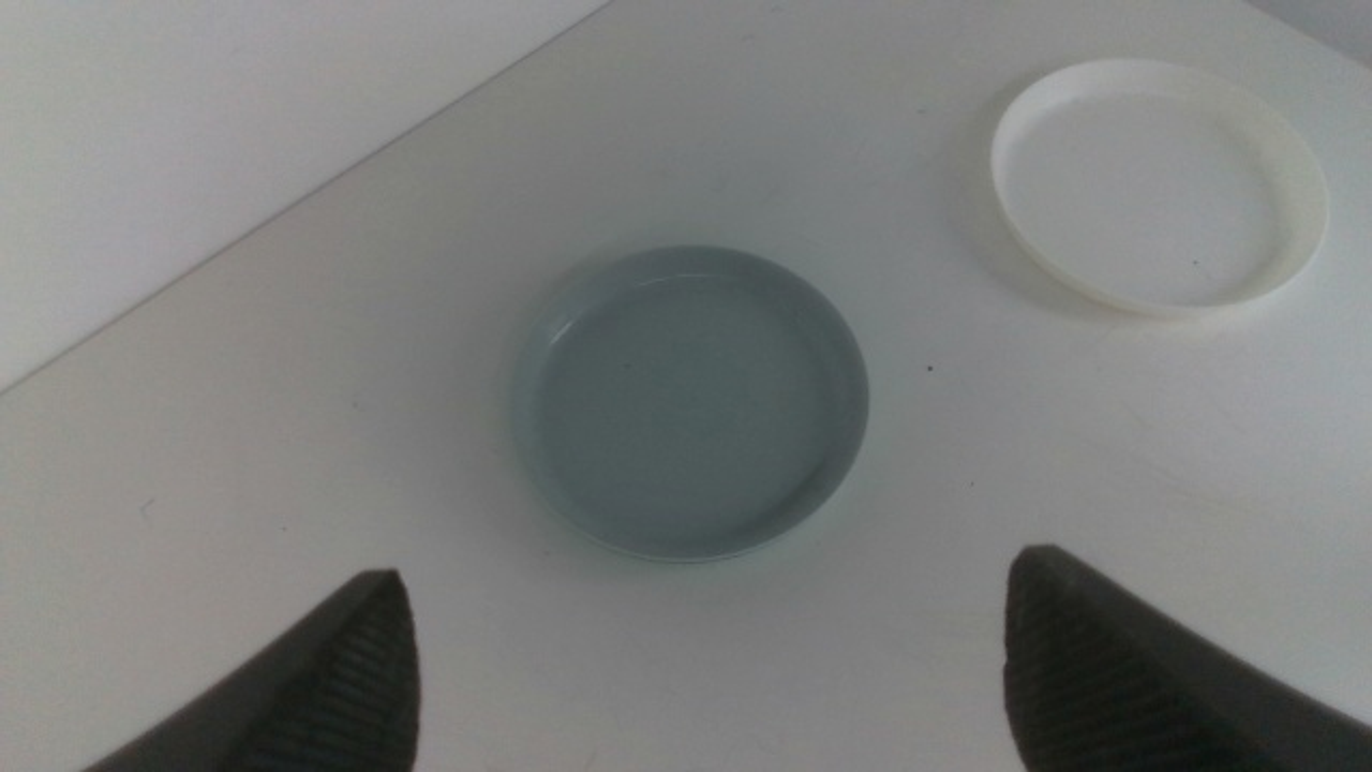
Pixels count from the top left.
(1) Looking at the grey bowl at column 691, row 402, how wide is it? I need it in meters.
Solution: ~0.192m
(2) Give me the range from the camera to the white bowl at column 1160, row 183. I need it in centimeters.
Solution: ~59.0cm
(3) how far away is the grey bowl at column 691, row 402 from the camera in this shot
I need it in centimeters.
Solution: ~52.8cm
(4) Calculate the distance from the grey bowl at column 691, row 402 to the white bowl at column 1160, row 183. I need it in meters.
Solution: ~0.319m
